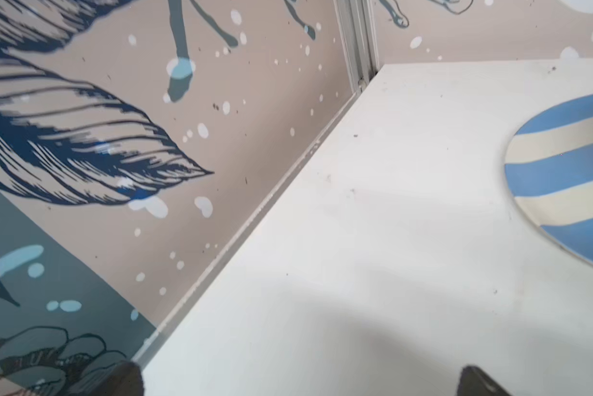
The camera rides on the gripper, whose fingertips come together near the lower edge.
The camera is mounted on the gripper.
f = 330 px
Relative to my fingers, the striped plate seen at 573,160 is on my right.
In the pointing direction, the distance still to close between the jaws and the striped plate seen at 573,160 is 18.0 centimeters.
